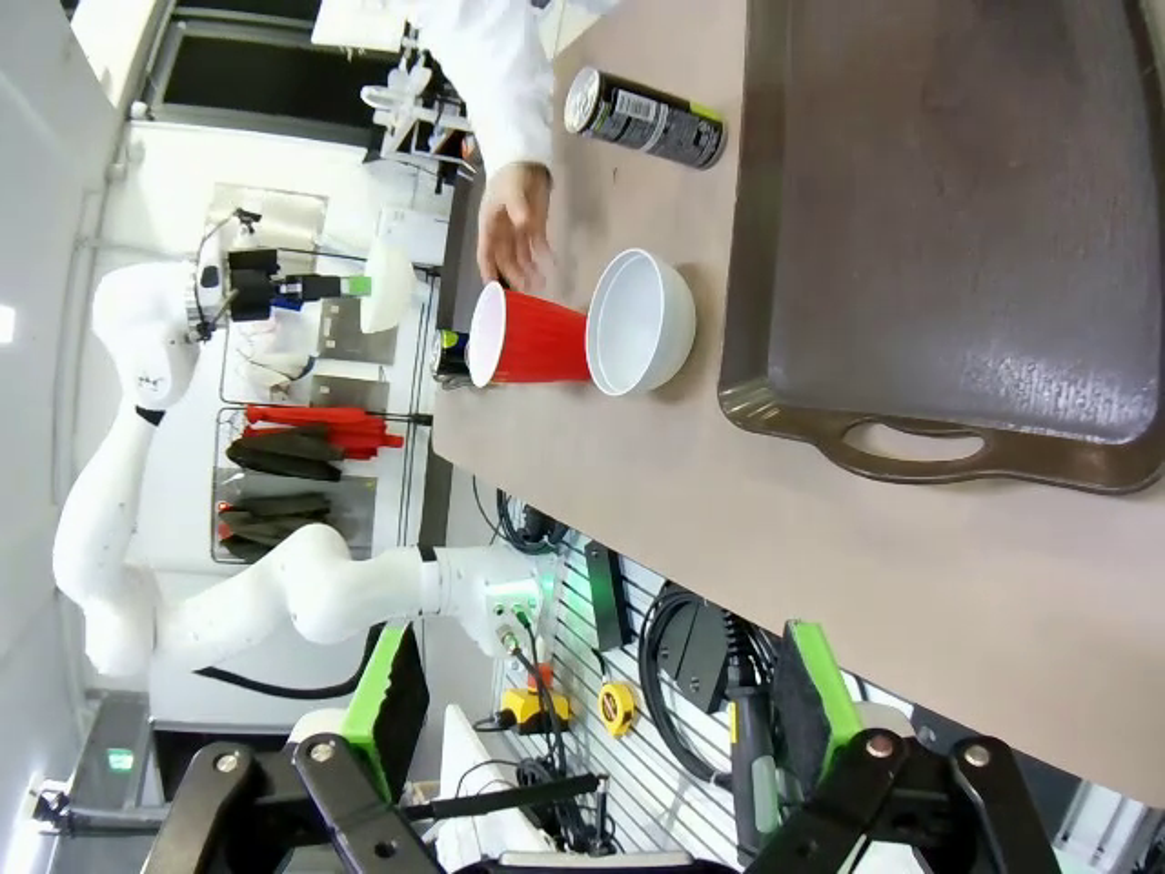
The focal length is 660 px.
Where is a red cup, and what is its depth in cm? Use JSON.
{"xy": [528, 337], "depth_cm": 56.8}
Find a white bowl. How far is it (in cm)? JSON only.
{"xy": [632, 295], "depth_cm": 53.2}
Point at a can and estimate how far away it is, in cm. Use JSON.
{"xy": [616, 110], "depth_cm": 41.8}
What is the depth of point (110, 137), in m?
3.050
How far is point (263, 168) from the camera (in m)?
3.705
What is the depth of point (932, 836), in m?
0.084
